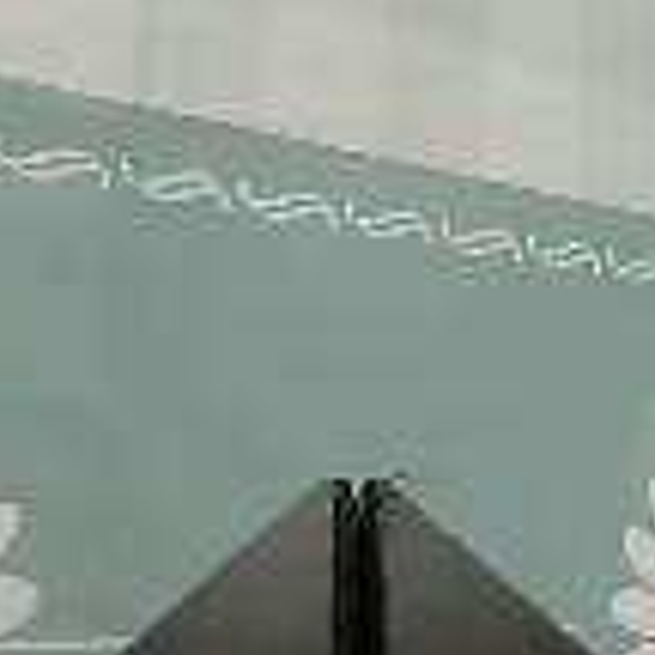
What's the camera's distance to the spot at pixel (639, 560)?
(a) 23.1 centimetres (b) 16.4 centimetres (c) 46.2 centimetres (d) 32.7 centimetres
c
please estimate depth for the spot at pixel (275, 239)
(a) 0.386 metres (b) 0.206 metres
a
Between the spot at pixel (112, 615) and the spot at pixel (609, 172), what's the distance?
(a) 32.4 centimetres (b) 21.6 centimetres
b
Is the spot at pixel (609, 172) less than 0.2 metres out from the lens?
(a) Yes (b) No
b
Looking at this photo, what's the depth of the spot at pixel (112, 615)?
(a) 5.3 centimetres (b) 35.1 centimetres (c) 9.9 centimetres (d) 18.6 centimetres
b
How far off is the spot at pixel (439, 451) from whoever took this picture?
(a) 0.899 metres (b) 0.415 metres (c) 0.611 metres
b
